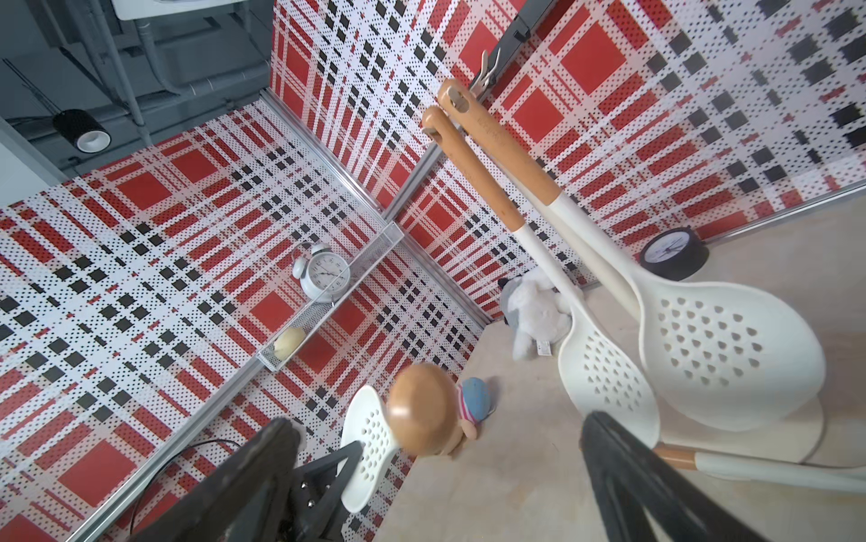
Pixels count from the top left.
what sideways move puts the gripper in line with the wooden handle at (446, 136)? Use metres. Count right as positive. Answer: 0.007
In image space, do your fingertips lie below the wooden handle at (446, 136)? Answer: yes
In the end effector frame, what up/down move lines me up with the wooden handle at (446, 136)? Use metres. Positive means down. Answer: -0.065
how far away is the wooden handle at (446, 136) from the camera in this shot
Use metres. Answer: 0.256
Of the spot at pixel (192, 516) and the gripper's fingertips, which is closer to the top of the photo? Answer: the gripper's fingertips
